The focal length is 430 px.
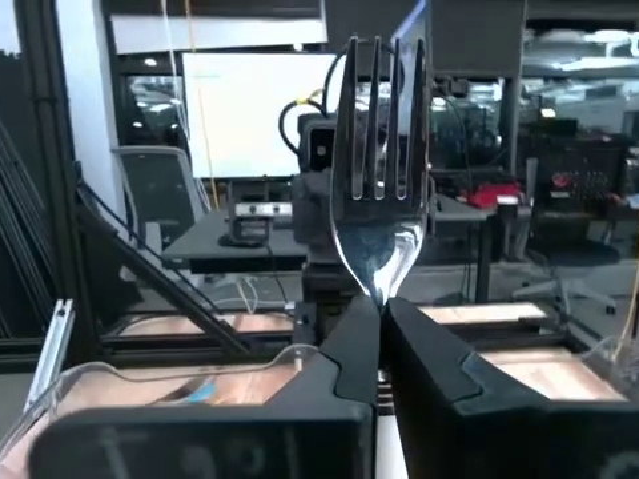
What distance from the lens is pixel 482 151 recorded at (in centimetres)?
340.8

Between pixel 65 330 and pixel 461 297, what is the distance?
9.265 ft

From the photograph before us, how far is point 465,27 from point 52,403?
3.64m

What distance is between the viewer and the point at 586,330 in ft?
8.54

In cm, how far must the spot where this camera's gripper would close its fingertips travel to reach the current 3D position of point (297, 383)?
5.0

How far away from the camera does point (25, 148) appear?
8.580 feet

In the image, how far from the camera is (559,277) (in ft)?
9.92

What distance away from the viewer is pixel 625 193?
2.20 metres

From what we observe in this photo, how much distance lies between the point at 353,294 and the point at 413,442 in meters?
0.56

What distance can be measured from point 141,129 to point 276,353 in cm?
338.2

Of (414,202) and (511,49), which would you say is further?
(511,49)

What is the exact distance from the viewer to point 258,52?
3.13m

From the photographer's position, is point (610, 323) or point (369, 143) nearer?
point (369, 143)

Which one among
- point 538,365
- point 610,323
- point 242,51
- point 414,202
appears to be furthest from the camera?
point 242,51

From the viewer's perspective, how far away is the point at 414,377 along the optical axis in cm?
7.2

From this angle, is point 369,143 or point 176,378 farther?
point 176,378

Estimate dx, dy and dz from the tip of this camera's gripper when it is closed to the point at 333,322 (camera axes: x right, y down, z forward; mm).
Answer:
(5, 104, 529)

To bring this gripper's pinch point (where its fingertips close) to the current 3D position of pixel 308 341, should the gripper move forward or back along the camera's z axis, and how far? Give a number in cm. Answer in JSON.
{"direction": "forward", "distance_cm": 53.7}

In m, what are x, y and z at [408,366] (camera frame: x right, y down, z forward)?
(0.016, 0.023, 0.077)

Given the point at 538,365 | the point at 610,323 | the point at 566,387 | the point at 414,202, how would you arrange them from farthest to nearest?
the point at 610,323, the point at 538,365, the point at 566,387, the point at 414,202

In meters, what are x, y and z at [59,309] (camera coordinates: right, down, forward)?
(-0.355, 0.096, 0.609)

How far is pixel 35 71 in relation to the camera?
1.807 ft

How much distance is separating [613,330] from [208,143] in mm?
2998

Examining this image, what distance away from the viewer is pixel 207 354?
2.121 ft

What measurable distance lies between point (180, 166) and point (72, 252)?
60.00 inches

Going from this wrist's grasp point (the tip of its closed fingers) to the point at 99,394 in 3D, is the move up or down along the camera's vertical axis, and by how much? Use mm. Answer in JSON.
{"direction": "down", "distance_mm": 183}

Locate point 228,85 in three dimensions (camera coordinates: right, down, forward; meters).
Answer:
(-0.641, -1.093, 3.094)
